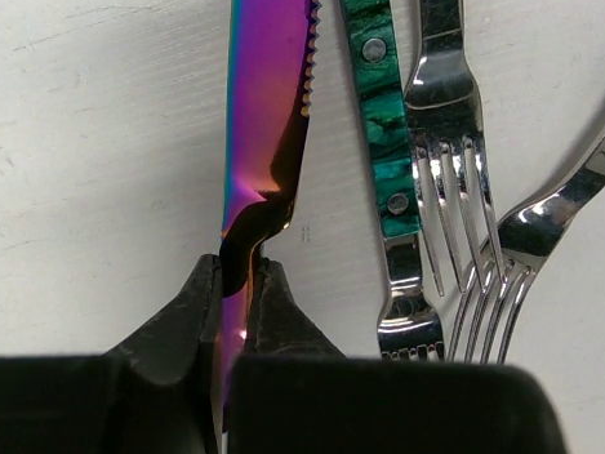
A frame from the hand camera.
Question: Which is at less depth: the point at 115,59 or the iridescent knife near 270,53?
Options: the iridescent knife near 270,53 | the point at 115,59
Answer: the iridescent knife near 270,53

Question: which of the point at 445,271 and the point at 0,66 does the camera see from farther away
Options: the point at 0,66 | the point at 445,271
Answer: the point at 445,271

Question: Check whether the distance from the camera to the green-handled utensil near 374,92 is below 7.6 cm.
Options: No | Yes
Answer: No

Question: distance camera the point at 499,285
Options: 19 cm | 11 cm
Answer: 19 cm

Question: What depth does the camera see the point at 22,43 at?
Options: 24 cm | 13 cm | 7 cm
Answer: 13 cm

Question: What's the depth to the point at 339,308?
Options: 19 cm | 28 cm | 13 cm | 41 cm
Answer: 19 cm

